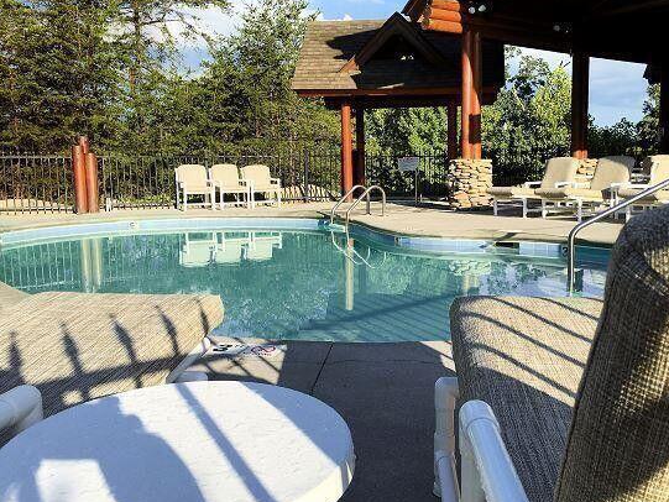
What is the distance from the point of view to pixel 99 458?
4.87 feet

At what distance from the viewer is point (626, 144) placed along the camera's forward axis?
17696 mm

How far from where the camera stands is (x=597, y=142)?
1766 centimetres

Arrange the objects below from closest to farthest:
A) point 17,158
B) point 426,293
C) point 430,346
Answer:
point 430,346 → point 426,293 → point 17,158

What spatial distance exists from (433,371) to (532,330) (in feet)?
3.69

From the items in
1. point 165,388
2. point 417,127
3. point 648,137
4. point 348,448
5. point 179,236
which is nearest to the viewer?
point 348,448

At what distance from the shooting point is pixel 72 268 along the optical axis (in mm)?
8889

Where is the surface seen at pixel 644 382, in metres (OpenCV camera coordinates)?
(0.29, 0.12, 0.61)

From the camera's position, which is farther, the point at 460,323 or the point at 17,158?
the point at 17,158

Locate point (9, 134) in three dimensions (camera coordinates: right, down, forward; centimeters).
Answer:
(-818, -294, 1720)

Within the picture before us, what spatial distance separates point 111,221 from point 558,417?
39.9ft

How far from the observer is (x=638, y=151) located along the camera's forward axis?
17.6 metres

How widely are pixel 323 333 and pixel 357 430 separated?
279cm

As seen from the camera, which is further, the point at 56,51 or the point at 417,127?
the point at 417,127

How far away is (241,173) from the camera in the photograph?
1518cm

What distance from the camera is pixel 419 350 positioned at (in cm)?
372

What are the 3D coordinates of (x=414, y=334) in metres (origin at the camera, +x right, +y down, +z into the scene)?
(0.63, 0.65, 5.23)

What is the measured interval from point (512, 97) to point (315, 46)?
12.6m

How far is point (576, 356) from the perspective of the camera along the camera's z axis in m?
2.08

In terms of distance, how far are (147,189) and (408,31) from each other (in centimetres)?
839

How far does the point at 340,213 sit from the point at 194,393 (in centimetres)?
1076

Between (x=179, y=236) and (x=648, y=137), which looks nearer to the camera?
(x=179, y=236)

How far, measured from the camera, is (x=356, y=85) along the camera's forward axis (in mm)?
14860
